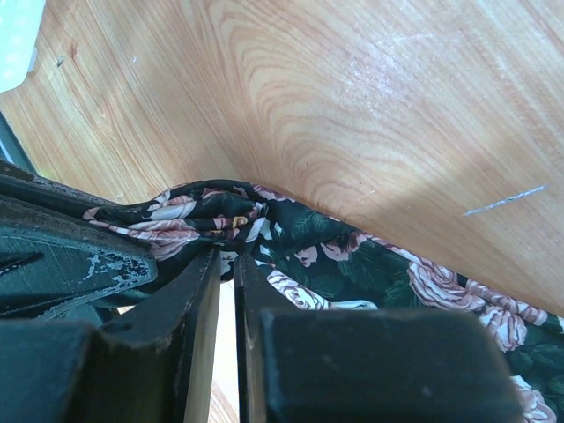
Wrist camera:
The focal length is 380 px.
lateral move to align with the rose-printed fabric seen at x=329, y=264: 39mm right
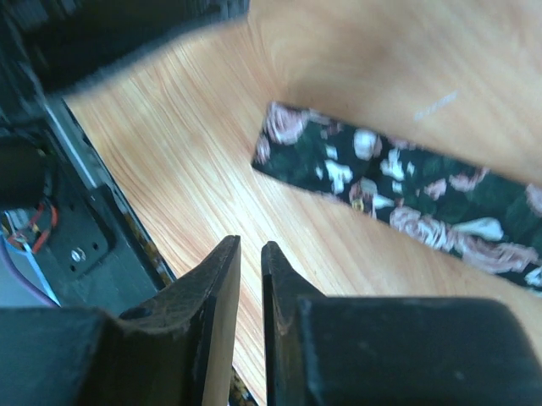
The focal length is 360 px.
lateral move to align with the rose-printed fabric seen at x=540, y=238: 132mm right
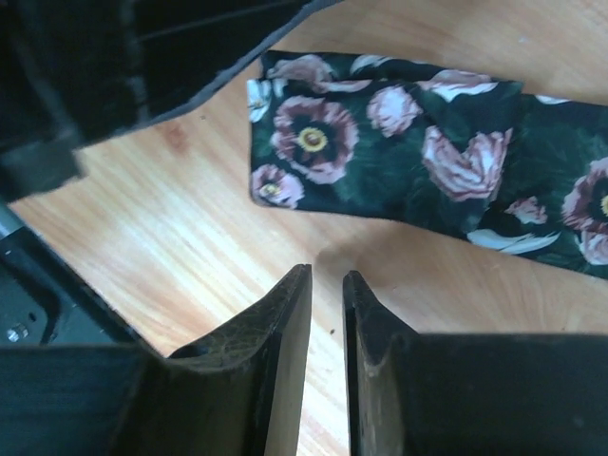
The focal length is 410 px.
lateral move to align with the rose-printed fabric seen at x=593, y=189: 68mm right
